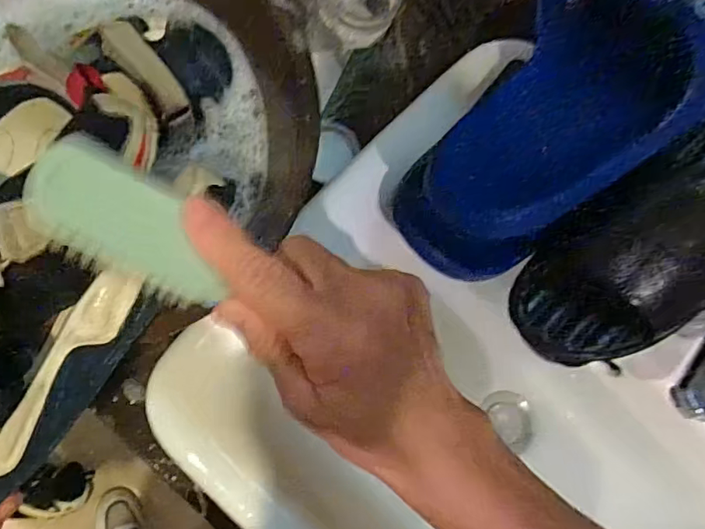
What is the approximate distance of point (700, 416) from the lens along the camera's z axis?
1.317 ft

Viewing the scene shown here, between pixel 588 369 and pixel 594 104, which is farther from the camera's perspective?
pixel 588 369

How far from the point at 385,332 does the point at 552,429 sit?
0.401 metres

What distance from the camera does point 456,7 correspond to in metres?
0.567

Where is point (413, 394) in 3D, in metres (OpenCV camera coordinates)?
(0.021, 0.050, 0.206)

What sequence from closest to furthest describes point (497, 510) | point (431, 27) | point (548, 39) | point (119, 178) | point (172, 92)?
point (119, 178) → point (497, 510) → point (172, 92) → point (548, 39) → point (431, 27)

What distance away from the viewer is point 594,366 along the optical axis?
20.11 inches

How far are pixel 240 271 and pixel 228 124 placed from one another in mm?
208

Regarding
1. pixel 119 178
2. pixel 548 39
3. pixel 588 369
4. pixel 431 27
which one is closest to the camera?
pixel 119 178

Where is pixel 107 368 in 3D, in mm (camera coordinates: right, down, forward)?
(-99, 41, 199)

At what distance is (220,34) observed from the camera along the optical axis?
1.250 ft

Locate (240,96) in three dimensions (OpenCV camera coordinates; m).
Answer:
(-0.081, -0.114, 0.380)

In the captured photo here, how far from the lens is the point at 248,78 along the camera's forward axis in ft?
1.255

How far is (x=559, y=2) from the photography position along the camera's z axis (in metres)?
0.378

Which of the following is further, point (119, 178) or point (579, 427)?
point (579, 427)

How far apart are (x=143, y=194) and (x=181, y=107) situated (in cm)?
17.1

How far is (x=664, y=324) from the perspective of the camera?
406 millimetres

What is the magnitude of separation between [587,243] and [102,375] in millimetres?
328

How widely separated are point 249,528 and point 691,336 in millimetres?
359

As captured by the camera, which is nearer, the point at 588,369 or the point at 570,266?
the point at 570,266

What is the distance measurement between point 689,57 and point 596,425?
0.307 m

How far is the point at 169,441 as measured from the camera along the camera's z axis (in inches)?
13.27

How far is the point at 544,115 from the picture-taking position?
1.235 feet
